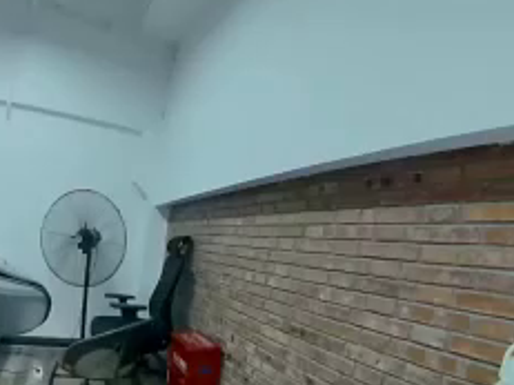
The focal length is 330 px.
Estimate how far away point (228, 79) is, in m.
1.961
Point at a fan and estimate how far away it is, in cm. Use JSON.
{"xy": [83, 232], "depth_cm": 258.3}
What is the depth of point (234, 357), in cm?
176.1
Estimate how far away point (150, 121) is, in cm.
316.9
